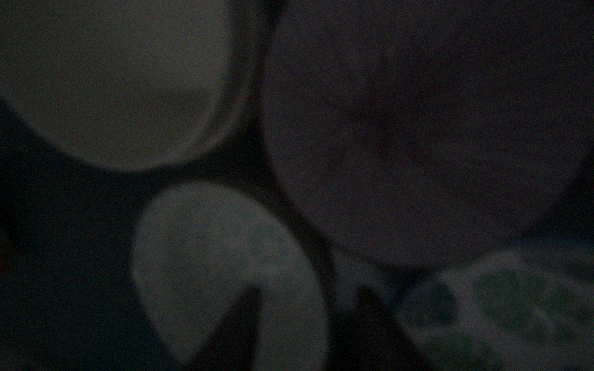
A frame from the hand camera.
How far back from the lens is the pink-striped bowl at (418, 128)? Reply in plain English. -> 4.2 inches.
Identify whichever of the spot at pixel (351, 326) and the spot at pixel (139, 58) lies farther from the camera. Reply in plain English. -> The spot at pixel (351, 326) sits farther back.
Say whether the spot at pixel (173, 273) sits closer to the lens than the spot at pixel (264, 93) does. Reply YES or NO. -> NO.
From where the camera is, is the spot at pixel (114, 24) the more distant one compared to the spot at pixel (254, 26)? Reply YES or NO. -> YES.
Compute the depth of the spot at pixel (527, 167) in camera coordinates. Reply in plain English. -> Roughly 3.1 inches from the viewpoint.
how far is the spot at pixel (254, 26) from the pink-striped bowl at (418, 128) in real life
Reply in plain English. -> It's about 3.5 inches.
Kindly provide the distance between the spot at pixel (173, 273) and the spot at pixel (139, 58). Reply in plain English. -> roughly 4.9 inches
